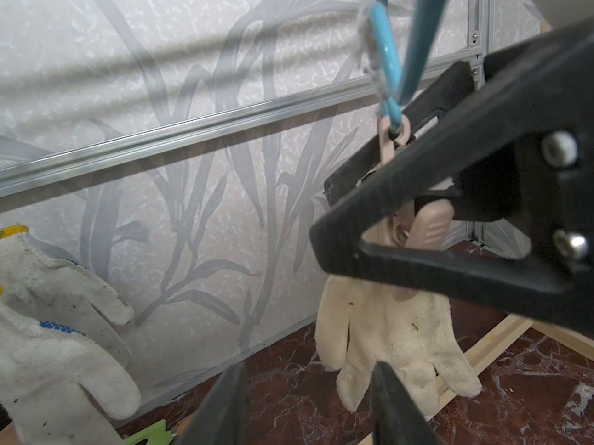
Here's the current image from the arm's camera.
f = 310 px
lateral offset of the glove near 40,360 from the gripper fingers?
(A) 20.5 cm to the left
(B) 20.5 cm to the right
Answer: (A)
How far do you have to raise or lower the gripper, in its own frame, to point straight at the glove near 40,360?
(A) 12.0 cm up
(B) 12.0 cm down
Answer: (B)
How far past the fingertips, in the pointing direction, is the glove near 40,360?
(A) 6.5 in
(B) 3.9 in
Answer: (B)
